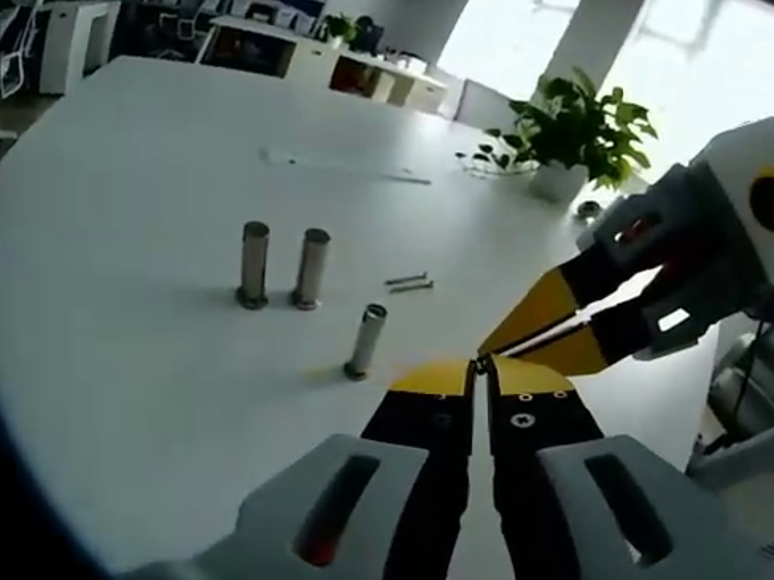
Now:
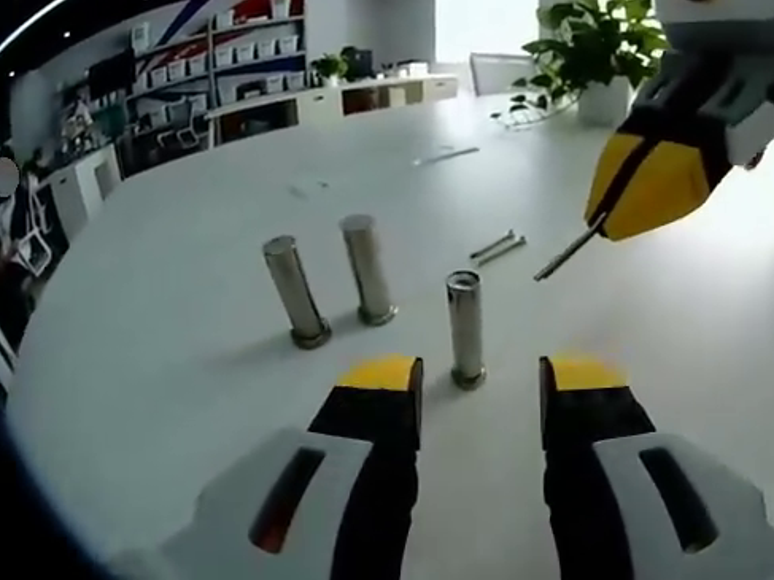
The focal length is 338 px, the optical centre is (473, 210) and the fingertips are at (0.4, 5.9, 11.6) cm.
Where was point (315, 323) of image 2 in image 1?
[259, 290]
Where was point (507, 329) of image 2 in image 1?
[393, 349]
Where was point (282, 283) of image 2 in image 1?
[248, 254]
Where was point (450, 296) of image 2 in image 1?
[364, 318]
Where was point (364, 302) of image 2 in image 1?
[299, 289]
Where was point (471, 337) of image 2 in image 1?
[368, 347]
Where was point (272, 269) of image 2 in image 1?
[245, 243]
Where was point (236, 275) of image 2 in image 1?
[195, 211]
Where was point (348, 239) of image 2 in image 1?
[306, 243]
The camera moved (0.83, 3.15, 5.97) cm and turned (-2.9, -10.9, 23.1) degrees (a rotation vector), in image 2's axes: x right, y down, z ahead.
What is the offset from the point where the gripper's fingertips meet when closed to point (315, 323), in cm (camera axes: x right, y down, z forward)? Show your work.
Same point in image 1: (259, 290)
Lens distortion: too large to triangulate
Estimated depth ≈ 17.3 cm
Right of the camera ≈ -9.2 cm
Down from the camera ≈ 6.5 cm
Offset = (right, down, depth) - fingertips = (-9.2, 6.5, 17.3) - (0.4, 5.9, 11.6) = (-9.6, 0.6, 5.7) cm
Between the fingers? no
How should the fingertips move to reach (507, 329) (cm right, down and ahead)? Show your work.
Same point in image 1: (393, 349)
Lens distortion: small
Without the rotation = (393, 349) rotated by (2.9, 10.9, -23.1) degrees = (513, 335)
Shift in x = 513 - 507 = 6 px, too small to triangulate
Estimated depth ≈ 19.1 cm
Right of the camera ≈ 2.0 cm
Down from the camera ≈ 7.0 cm
Offset = (right, down, depth) - fingertips = (2.0, 7.0, 19.1) - (0.4, 5.9, 11.6) = (1.6, 1.1, 7.5) cm
Between the fingers? no
